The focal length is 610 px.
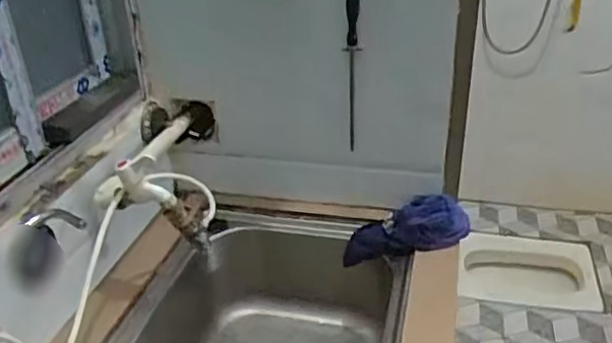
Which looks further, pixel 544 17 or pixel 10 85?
pixel 544 17

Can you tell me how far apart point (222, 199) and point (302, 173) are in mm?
160

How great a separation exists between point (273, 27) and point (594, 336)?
144.6cm

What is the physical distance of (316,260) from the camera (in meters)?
1.004

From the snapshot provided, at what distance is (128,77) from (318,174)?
345 millimetres

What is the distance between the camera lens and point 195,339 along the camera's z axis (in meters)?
0.980

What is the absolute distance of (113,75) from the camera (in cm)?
97.0

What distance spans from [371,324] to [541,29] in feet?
4.258

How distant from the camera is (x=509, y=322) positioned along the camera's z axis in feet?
6.131

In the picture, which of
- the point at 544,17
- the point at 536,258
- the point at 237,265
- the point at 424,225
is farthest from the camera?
the point at 536,258

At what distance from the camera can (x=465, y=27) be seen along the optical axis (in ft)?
2.871

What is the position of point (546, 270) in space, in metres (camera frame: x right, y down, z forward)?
(0.843, 0.348, 2.131)

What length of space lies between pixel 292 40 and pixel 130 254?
39.4cm

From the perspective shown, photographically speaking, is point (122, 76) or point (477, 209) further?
point (477, 209)

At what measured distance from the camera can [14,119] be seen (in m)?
0.748

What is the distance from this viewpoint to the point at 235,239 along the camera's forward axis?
994 millimetres

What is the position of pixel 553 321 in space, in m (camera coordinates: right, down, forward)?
(0.757, 0.458, 1.857)

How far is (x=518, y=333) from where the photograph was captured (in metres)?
1.815

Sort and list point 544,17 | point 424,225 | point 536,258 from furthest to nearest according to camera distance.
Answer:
1. point 536,258
2. point 544,17
3. point 424,225

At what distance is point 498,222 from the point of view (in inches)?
90.56

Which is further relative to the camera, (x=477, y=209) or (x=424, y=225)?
(x=477, y=209)

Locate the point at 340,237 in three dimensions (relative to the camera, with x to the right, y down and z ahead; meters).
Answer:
(0.055, 0.107, 0.975)

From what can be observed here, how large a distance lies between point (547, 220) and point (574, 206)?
0.395ft
